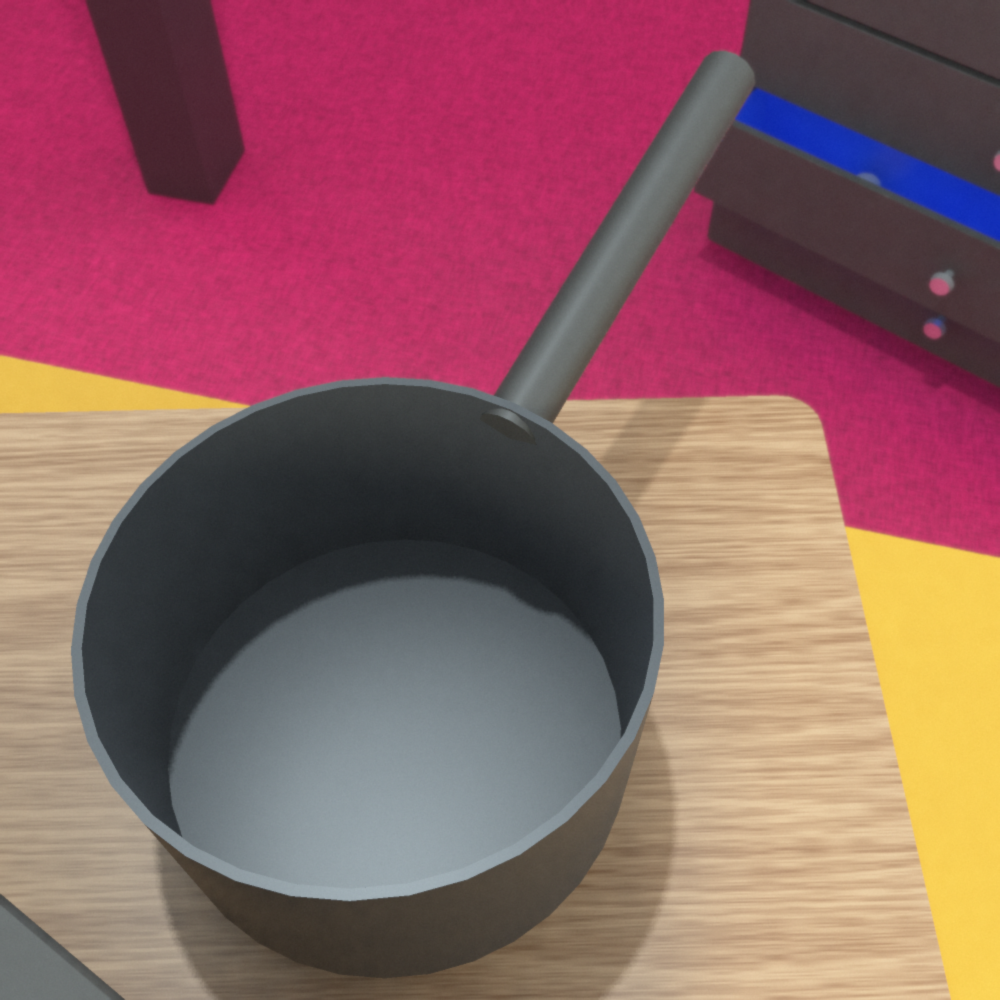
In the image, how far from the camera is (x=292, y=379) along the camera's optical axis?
1.61 meters

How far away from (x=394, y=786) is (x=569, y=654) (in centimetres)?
7.9

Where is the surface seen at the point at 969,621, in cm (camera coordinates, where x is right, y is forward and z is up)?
(17.7, 44.6, -4.6)

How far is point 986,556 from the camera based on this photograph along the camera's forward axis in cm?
46.2

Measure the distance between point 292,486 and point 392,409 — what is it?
50 mm

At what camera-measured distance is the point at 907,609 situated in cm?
44.9

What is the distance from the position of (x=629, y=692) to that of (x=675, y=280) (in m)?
1.39

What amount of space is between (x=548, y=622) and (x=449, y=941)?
0.429 ft

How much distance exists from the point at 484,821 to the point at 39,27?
2.08m

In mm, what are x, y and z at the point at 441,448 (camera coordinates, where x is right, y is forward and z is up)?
(-20, 412, 18)

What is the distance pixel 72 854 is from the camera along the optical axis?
396 mm

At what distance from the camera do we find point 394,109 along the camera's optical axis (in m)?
1.93

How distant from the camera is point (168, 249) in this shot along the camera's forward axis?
5.753 ft

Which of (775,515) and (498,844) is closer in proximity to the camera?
(498,844)

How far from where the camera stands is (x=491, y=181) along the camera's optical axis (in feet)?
6.01

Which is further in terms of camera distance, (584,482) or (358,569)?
(358,569)

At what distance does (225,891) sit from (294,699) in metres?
0.11

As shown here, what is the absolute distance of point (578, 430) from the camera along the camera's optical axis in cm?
49.6

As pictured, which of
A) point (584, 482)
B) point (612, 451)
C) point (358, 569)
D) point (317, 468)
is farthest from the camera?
point (612, 451)

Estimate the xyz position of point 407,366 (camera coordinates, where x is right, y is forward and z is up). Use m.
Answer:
(-0.127, 1.621, 0.183)

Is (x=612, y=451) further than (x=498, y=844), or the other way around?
(x=612, y=451)

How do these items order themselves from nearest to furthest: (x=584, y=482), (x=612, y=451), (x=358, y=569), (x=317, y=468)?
(x=584, y=482), (x=317, y=468), (x=358, y=569), (x=612, y=451)

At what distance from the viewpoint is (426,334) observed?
165.4 cm
